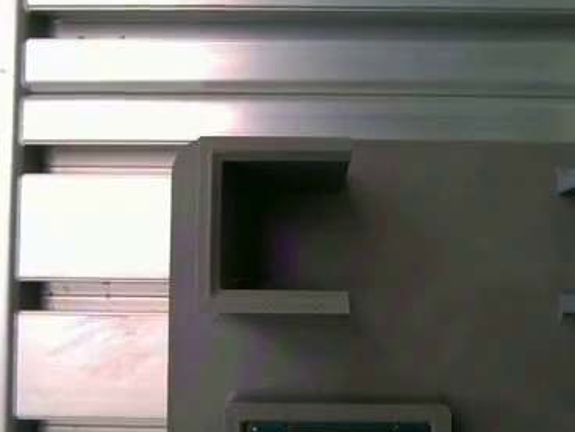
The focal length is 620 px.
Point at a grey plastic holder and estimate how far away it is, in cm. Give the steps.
Location: (249, 176)
Endpoints: (273, 314), (274, 142)
Size in the image = √((274 − 273)² + (314 − 142)²) = 172 px
Actual size ≈ 3.8 cm
Distance from the camera = focal length × actual size / size in the image = 620 × 3.8 / 172 = 13.7 cm
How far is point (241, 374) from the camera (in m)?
0.170
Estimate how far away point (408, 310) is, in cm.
17.1
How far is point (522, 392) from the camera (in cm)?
16.9
